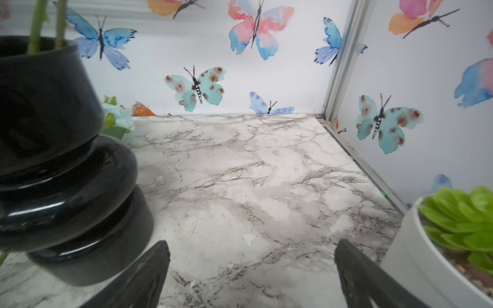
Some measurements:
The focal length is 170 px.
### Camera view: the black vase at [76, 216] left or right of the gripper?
left

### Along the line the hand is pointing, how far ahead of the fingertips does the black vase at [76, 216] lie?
Approximately 0.9in.

